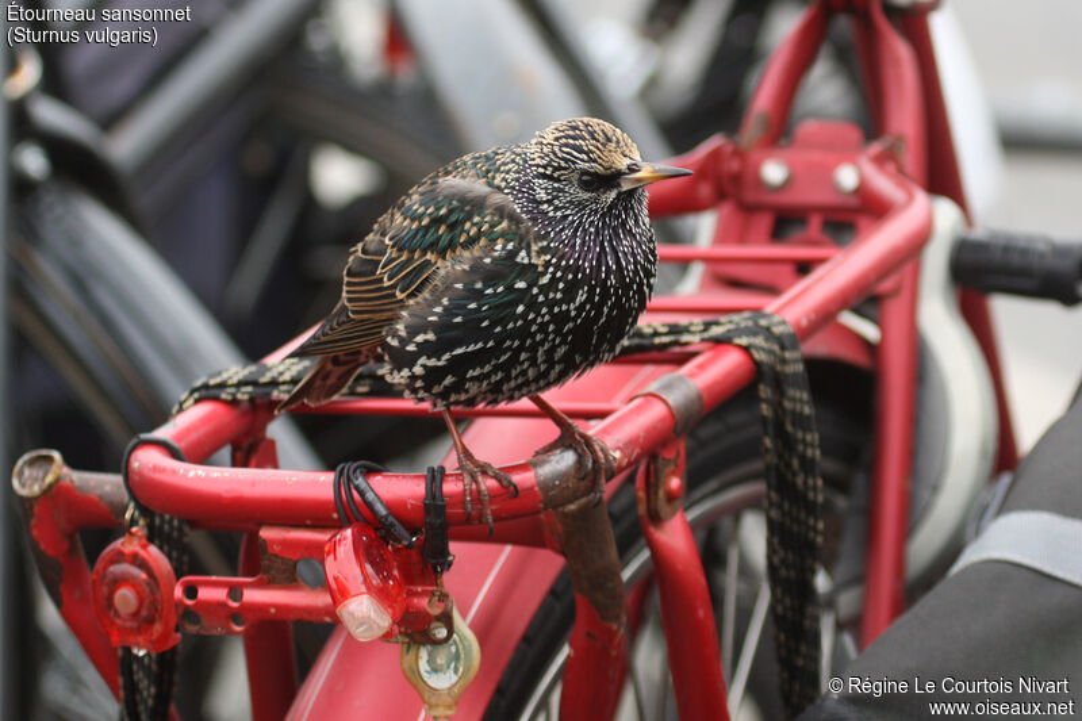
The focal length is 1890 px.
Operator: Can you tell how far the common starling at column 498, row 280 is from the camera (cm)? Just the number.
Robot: 71.7
